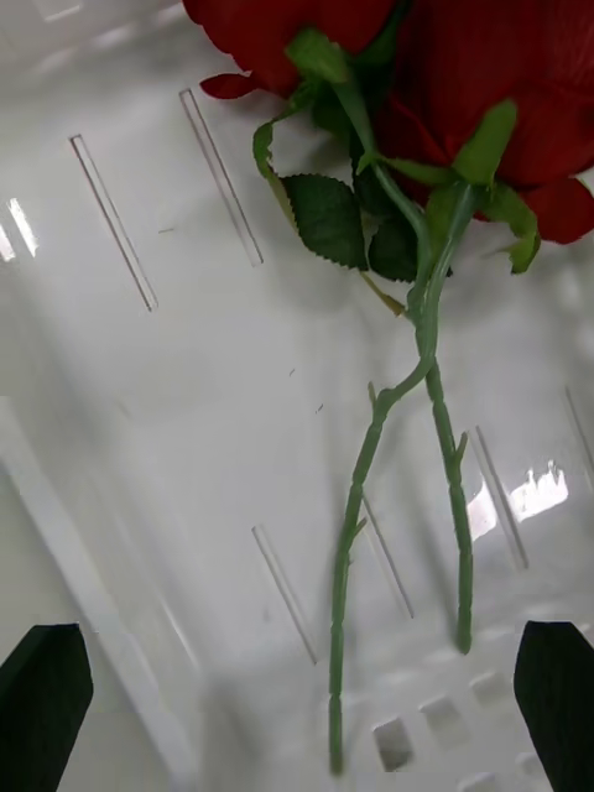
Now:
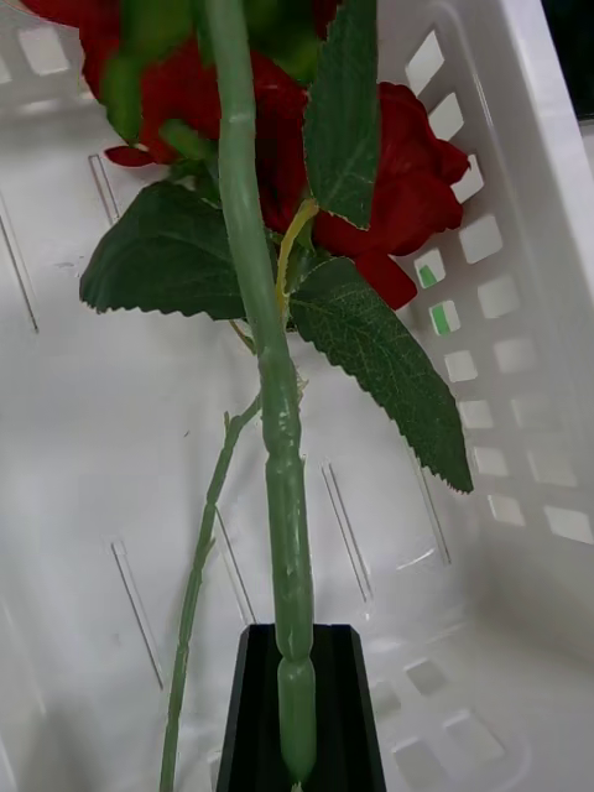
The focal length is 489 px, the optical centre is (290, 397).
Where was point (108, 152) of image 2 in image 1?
[203, 85]
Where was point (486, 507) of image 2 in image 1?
out of view
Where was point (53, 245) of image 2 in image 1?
[154, 209]
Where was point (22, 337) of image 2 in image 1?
[135, 319]
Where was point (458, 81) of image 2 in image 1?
out of view
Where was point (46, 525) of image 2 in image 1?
[185, 515]
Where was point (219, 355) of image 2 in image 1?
[351, 318]
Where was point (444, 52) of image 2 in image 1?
out of view
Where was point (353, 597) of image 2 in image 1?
[507, 567]
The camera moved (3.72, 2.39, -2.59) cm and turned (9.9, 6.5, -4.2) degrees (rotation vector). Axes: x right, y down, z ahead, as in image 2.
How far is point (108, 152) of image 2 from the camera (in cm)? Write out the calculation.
Match in image 1: (203, 85)
Lens distortion: small
Corrected for the turn = (203, 85) rotated by (-9.9, -6.5, 4.2) degrees = (174, 181)
Parallax in x = 174 − 108 = 66 px
Pixels from centre = 174 − 290 = -116 px
Depth = (focal length × move right − pixels from centre × move ahead) / parallax = (489 × 3.72 − (-116) × (-2.59)) / 66 = (1819.08 − 300.44) / 66 = 1518.64 / 66 = 23.0 cm
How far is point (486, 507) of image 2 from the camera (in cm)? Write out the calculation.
Match in image 1: out of view, so can't triangulate
Estimated depth ≈ 24.8 cm
